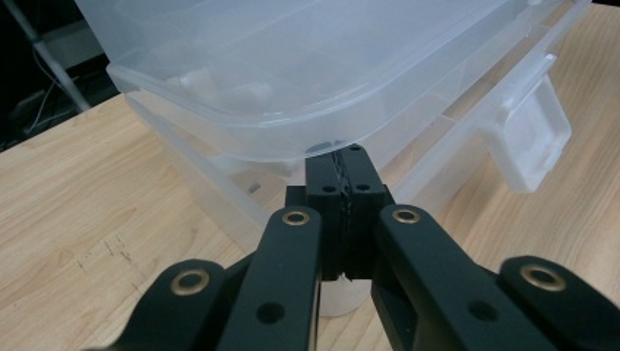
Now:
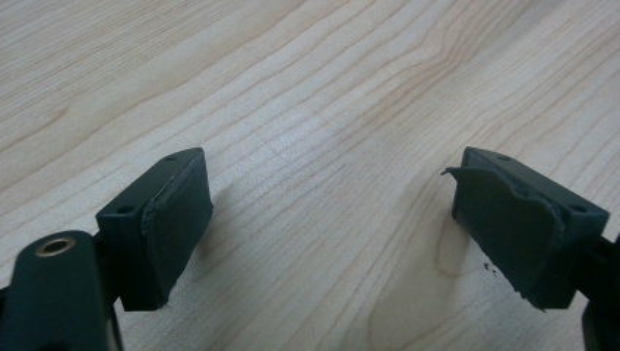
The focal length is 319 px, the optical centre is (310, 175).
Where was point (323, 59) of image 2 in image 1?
out of view
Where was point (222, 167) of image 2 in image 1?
out of view
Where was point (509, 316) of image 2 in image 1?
out of view
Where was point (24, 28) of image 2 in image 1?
out of view
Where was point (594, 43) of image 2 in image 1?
out of view
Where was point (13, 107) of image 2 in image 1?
out of view
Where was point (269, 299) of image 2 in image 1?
out of view
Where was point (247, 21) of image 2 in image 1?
out of view
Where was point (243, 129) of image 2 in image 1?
out of view
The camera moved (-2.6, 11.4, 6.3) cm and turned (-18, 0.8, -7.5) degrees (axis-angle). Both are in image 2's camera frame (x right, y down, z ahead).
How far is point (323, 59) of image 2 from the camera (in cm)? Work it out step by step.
Match in image 1: out of view, so can't triangulate
Depth ≈ 13.0 cm
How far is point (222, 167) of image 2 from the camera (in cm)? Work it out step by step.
Match in image 1: out of view, so can't triangulate
Depth ≈ 11.0 cm
